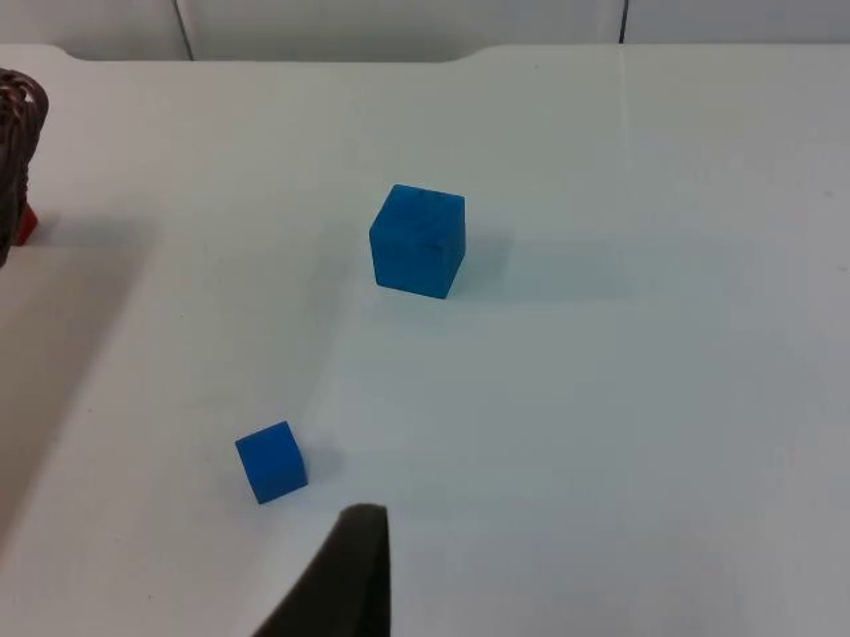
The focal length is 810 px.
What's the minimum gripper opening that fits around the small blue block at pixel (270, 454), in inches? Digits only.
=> 1.1
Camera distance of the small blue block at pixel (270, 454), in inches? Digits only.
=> 16.8
